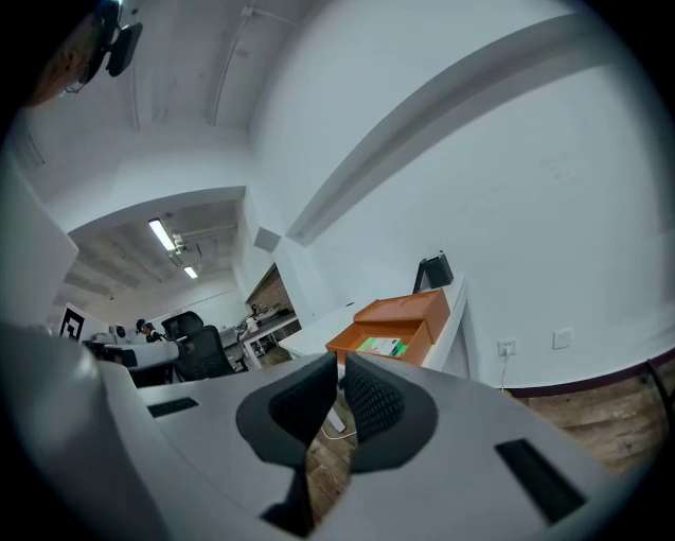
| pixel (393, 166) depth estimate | 0.84 m. |
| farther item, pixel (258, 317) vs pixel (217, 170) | Pixel (258, 317). |
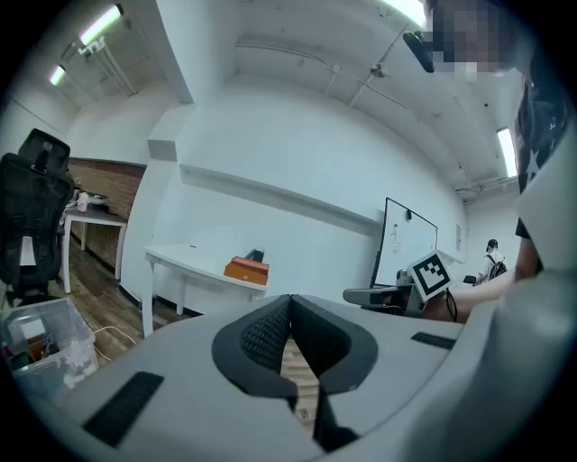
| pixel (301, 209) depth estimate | 1.67 m. |
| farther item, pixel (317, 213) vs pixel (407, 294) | Pixel (317, 213). |
